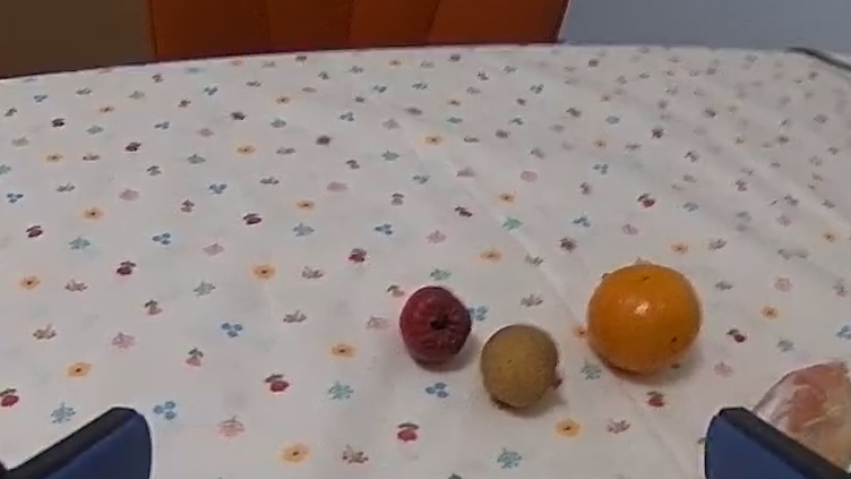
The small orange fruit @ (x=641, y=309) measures 4.0 cm across.
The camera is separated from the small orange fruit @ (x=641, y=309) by 28.1 cm.
